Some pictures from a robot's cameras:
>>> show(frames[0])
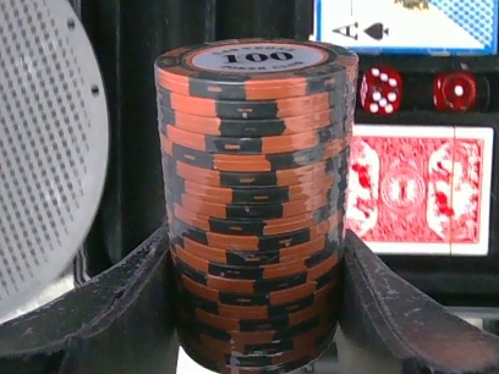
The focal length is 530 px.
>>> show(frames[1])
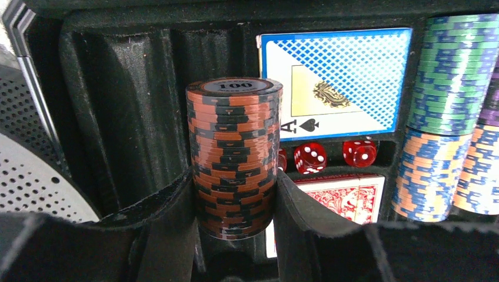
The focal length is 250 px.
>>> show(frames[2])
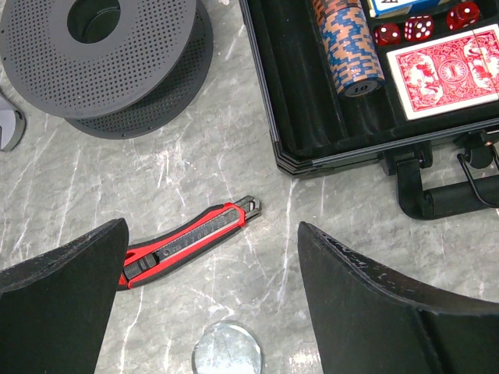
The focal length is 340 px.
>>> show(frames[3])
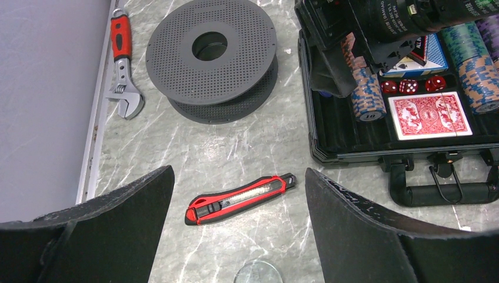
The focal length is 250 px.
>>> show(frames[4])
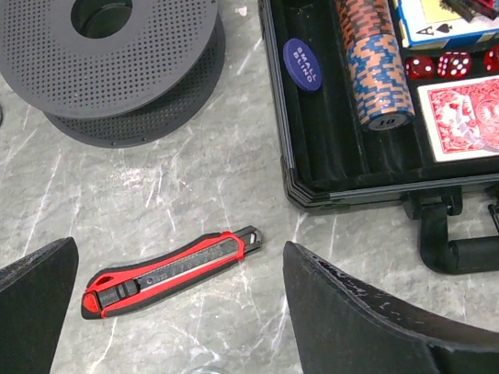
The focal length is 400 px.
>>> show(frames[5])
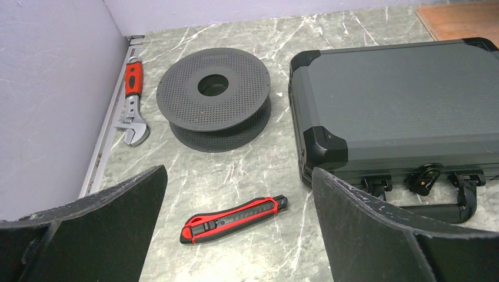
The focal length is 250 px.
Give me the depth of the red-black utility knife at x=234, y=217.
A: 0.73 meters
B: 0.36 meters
B: 0.36 meters
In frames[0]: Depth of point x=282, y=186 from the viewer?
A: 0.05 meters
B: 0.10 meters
B: 0.10 meters
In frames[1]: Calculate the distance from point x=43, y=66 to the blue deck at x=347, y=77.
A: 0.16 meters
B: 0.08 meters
A: 0.16 meters
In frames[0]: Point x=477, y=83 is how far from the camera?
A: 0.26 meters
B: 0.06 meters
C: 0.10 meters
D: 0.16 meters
A: 0.26 meters
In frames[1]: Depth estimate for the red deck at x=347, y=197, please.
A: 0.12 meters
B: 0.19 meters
B: 0.19 meters
